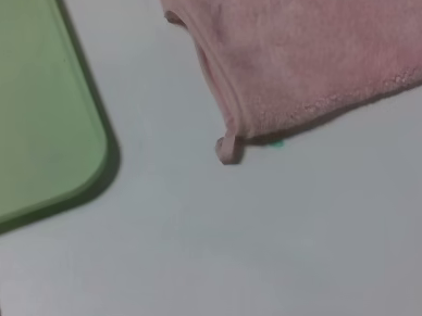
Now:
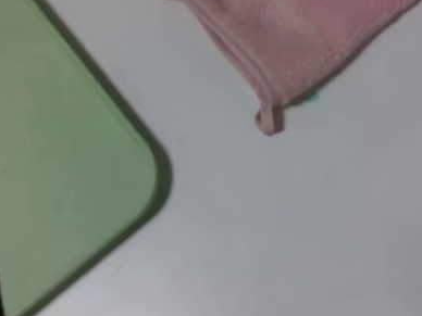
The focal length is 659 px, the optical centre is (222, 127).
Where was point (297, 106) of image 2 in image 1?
[260, 147]
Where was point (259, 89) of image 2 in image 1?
[229, 120]
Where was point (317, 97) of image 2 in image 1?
[281, 144]
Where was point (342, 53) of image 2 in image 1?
[316, 111]
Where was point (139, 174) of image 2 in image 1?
[87, 160]
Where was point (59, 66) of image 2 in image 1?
[50, 49]
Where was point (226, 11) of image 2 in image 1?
[222, 41]
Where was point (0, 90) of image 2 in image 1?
out of view
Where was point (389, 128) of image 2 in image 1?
[341, 190]
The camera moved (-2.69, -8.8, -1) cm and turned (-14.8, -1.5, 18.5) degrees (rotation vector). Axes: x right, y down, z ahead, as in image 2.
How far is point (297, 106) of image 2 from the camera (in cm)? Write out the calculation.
Match in image 1: (260, 147)
Lens distortion: small
Corrected for the turn = (260, 147) rotated by (14.8, 1.5, -18.5) degrees = (255, -40)
Shift in y = -40 - 106 = -146 px
Pixels from centre = -40 - 127 = -167 px
Depth = (focal length * move down - pixels from centre * move ahead) / shift = (659 * (-8.8) - (-167) * (-1)) / (-146) = (-5799.2 - 167) / (-146) = -5966.2 / (-146) = 40.9 cm
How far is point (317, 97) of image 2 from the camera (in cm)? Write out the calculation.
Match in image 1: (281, 144)
Lens distortion: small
Corrected for the turn = (281, 144) rotated by (14.8, 1.5, -18.5) degrees = (275, -50)
Shift in y = -50 - 97 = -147 px
Pixels from centre = -50 - 127 = -177 px
Depth = (focal length * move down - pixels from centre * move ahead) / shift = (659 * (-8.8) - (-177) * (-1)) / (-147) = (-5799.2 - 177) / (-147) = -5976.2 / (-147) = 40.7 cm
